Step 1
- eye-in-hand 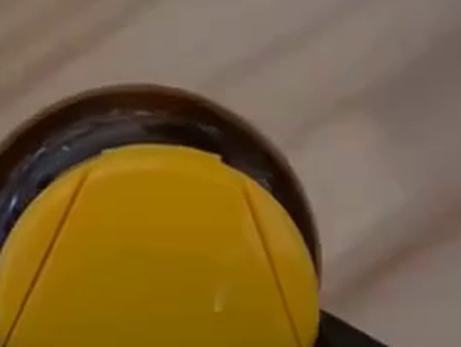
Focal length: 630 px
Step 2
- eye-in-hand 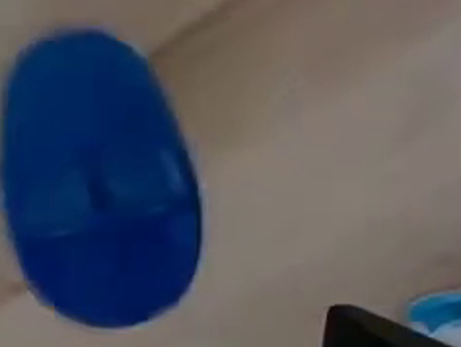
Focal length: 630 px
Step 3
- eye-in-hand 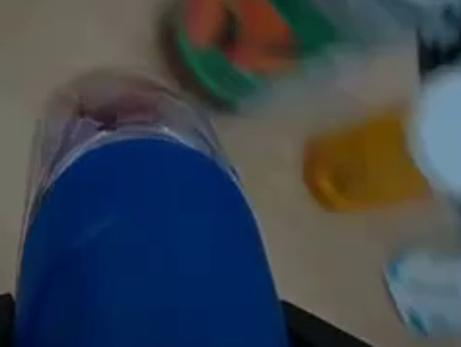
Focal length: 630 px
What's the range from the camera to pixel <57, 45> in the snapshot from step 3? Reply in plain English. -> The distance between the lens and pixel <57, 45> in the snapshot from step 3 is 9.5 in.
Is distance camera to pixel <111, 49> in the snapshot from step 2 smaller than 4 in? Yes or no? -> no
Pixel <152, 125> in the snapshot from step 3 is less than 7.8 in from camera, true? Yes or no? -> yes
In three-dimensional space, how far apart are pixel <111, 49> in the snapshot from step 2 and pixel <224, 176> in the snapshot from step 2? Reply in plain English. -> Pixel <224, 176> in the snapshot from step 2 lies at a distance from pixel <111, 49> in the snapshot from step 2 of about 3.7 in.
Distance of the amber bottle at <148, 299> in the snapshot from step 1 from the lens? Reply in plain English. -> The distance from the camera to the amber bottle at <148, 299> in the snapshot from step 1 is 3.2 in.
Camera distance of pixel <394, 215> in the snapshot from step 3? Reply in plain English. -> Seen from the camera, pixel <394, 215> in the snapshot from step 3 lies at a depth of 12.6 in.
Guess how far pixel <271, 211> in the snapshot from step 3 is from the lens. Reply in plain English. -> Pixel <271, 211> in the snapshot from step 3 lies at roughly 11.0 in from the camera.
